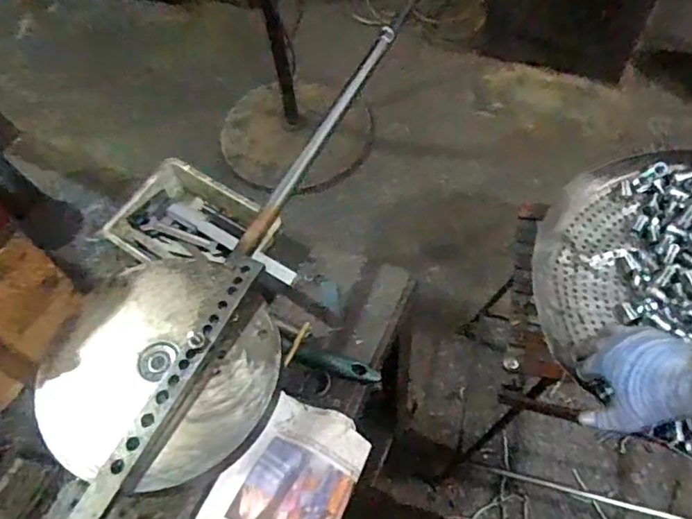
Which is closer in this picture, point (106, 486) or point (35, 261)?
point (106, 486)

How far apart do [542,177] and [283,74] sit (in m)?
0.786

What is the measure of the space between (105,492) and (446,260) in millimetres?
1086

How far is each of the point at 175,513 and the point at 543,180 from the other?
4.675 feet

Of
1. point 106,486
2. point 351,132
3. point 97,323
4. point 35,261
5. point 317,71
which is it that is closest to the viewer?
point 106,486

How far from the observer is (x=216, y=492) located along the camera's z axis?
1.578 feet

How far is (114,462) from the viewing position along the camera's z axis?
391 mm

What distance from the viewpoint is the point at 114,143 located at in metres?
1.757

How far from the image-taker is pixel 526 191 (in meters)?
1.598

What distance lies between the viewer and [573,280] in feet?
2.175

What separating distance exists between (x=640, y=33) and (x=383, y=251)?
951mm

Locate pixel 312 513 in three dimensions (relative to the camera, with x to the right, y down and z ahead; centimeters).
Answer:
(-3.0, 22.6, 49.6)

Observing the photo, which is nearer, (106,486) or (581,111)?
(106,486)

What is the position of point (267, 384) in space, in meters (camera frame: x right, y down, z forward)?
(-0.061, 0.096, 0.429)

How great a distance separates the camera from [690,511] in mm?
1115

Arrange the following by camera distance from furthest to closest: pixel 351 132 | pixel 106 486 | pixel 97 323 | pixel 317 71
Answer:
pixel 317 71 → pixel 351 132 → pixel 97 323 → pixel 106 486

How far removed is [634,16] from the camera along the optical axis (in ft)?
4.963

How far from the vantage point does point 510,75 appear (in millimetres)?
1613

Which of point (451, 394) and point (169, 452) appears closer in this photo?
point (169, 452)

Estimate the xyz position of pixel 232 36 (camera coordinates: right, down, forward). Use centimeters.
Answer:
(-39.1, -76.7, 191.2)

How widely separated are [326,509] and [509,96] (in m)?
1.406

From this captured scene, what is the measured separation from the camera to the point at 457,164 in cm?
164.8

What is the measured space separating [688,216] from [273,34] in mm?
1142
